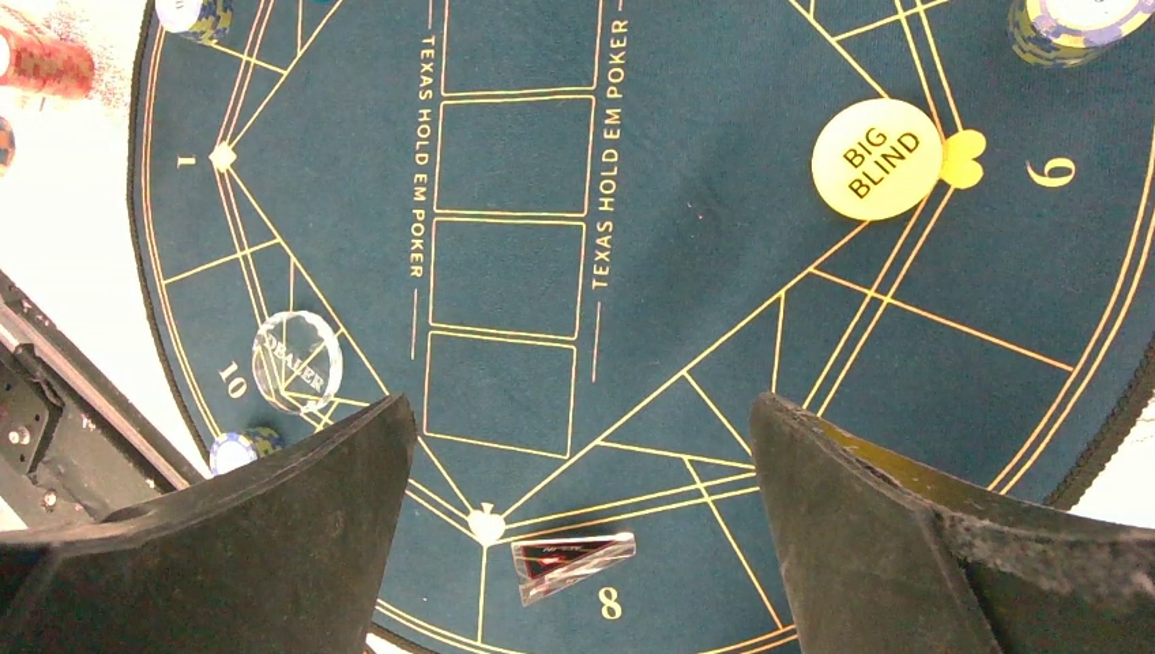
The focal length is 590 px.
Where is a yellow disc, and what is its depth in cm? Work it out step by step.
Location: (876, 162)
Endpoints: (850, 106), (902, 211)
Span in pixels = sqrt((902 - 850)^2 + (211 - 106)^2) = 117 px
Actual span: about 5.0 cm
Distance = focal length * actual span / span in pixels = 590 * 5.0 / 117 = 25.2 cm
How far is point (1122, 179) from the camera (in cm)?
22.5
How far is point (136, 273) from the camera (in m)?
0.414
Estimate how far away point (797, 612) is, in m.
0.118
